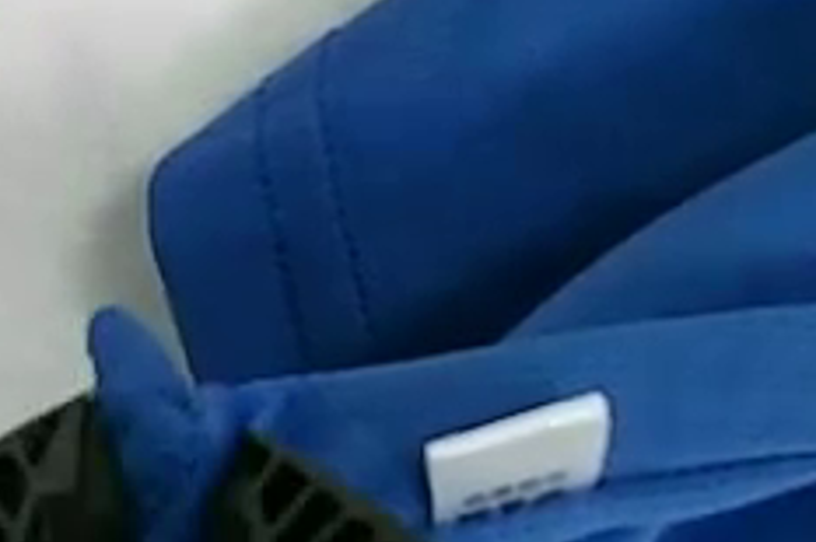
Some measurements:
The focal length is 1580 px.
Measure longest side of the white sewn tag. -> 1.7 centimetres.
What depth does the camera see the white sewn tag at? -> 14.1 centimetres.
